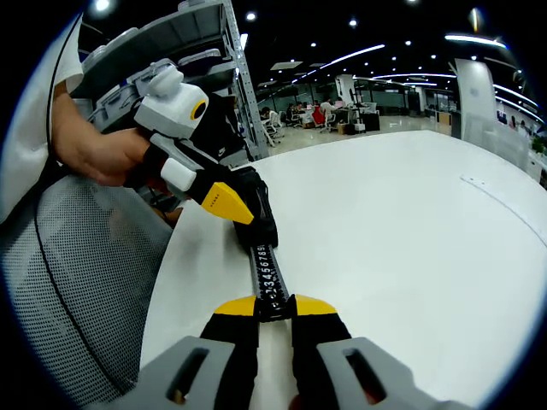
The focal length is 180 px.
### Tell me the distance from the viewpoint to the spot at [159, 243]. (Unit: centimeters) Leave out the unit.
25.9

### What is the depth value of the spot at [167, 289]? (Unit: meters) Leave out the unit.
0.175

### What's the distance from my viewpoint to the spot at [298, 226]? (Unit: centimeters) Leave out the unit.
23.2

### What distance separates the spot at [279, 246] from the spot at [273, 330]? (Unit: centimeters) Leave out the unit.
10.2

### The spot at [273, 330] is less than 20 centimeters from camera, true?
Yes

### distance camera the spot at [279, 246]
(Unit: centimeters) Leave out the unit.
20.9

